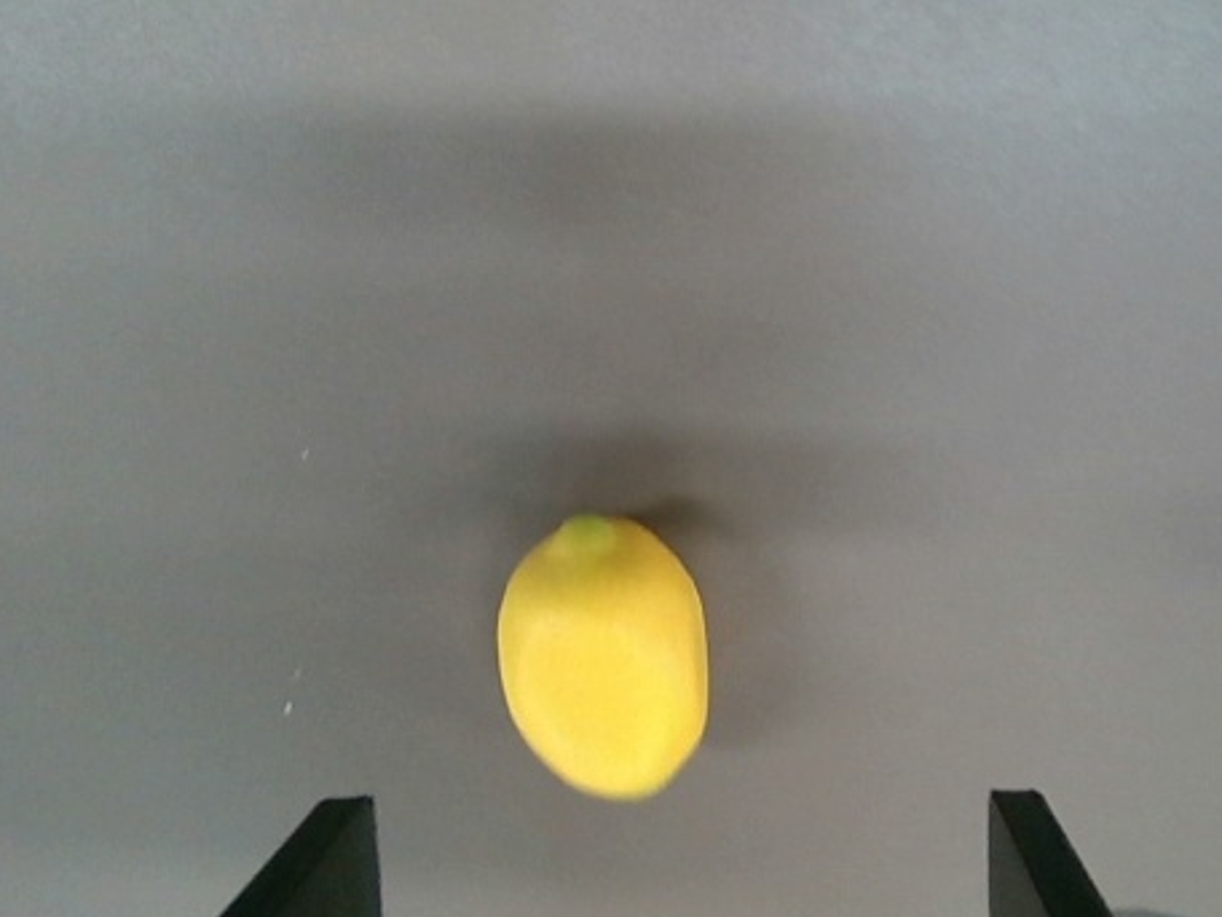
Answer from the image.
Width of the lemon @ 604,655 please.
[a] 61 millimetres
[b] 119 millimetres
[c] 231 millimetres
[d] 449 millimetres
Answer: a
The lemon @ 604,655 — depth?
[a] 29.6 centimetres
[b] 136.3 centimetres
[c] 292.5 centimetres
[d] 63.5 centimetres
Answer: a
